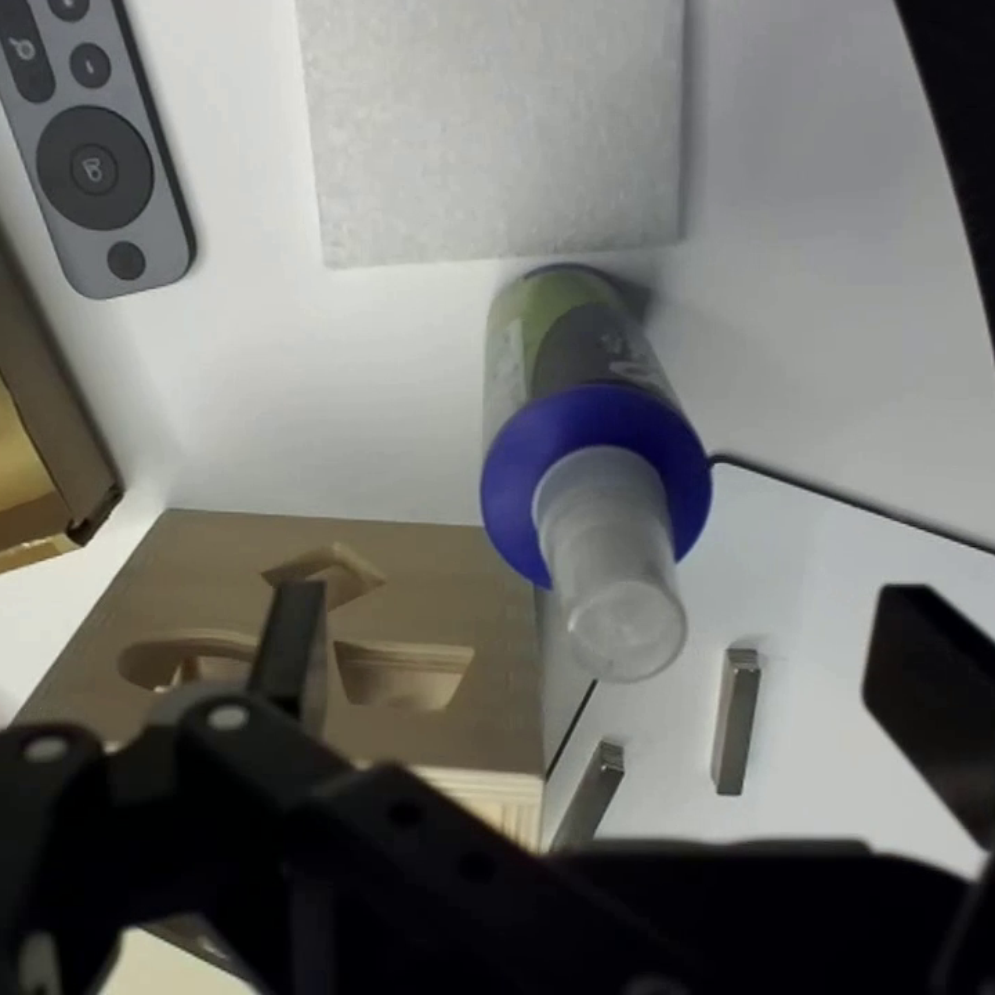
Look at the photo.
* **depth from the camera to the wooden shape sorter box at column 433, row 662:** 306 millimetres
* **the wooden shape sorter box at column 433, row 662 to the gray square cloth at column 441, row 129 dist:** 165 millimetres
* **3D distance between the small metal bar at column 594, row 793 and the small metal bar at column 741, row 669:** 86 millimetres
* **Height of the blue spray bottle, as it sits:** 190 millimetres
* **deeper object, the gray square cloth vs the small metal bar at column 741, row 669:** The small metal bar
